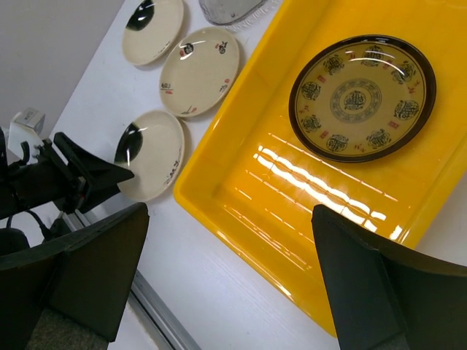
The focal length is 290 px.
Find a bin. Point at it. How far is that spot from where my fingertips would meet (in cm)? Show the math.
Where the fingertips would meet: pixel (228, 209), depth ≈ 14.9 cm
Bin: pixel (241, 218), depth ≈ 36.6 cm
Forward = object depth - fingertip depth = 36.6 - 14.9 = 21.7 cm
Right of the fingertips ≈ 0.7 cm
Down from the fingertips ≈ 3.9 cm
Distance = √(forward² + right² + down²) = √(21.7² + 0.7² + 3.9²) = 22.1 cm
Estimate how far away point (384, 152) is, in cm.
28.7
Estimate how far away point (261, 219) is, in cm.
35.4
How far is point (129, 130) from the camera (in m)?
0.50
